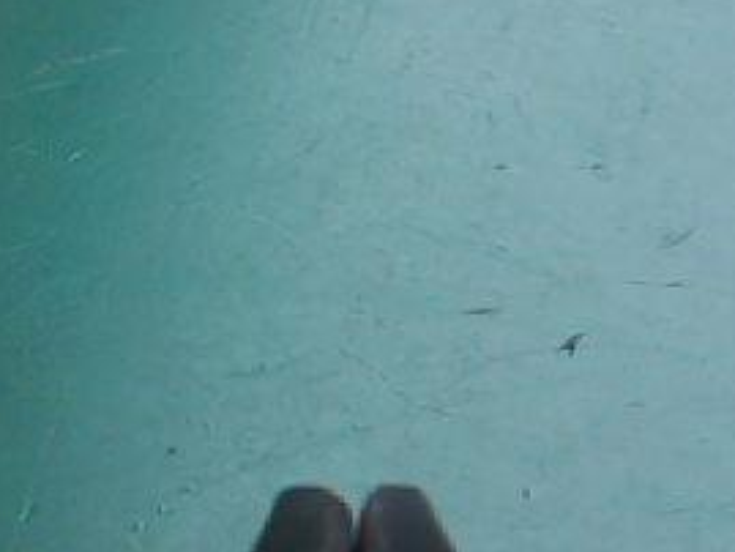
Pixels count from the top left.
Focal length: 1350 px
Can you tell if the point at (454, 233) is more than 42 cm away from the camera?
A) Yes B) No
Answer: B
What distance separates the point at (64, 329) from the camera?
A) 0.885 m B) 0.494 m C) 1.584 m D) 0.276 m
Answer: D
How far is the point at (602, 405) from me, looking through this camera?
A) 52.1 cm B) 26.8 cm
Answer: B
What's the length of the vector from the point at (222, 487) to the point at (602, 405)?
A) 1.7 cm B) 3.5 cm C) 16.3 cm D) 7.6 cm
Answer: D
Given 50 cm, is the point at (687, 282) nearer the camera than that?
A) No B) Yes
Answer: B
